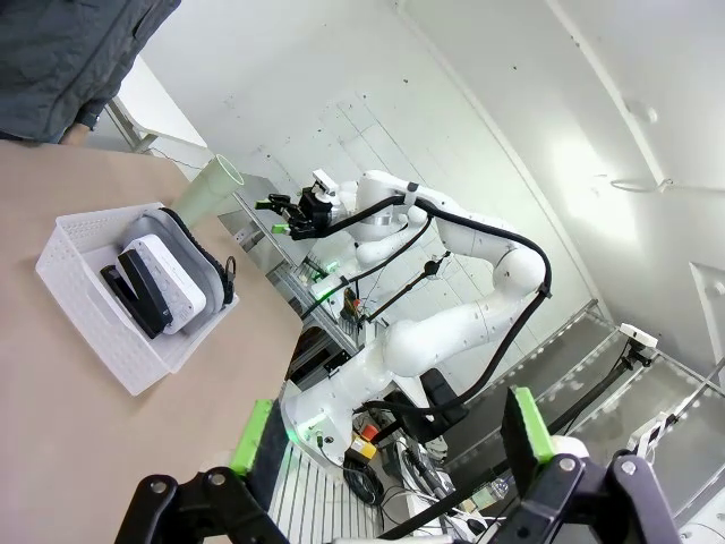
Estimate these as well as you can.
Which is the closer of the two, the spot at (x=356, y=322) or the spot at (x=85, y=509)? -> Between the spot at (x=356, y=322) and the spot at (x=85, y=509), the one more in the foreground is the spot at (x=85, y=509).
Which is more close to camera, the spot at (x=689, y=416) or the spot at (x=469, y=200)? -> The nearer to the camera, of the spot at (x=689, y=416) and the spot at (x=469, y=200), is the spot at (x=689, y=416).
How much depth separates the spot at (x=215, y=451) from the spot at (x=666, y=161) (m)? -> Measured from the camera, the spot at (x=666, y=161) sits behind the spot at (x=215, y=451) by 1.38 meters.
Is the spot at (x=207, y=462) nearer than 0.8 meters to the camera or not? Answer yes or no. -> yes
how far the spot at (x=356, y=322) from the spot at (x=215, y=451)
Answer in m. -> As the crow flies, the spot at (x=356, y=322) to the spot at (x=215, y=451) is 2.02 meters.
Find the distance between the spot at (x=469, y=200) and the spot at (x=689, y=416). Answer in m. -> Measured point to point, the spot at (x=469, y=200) and the spot at (x=689, y=416) are 2.61 meters apart.
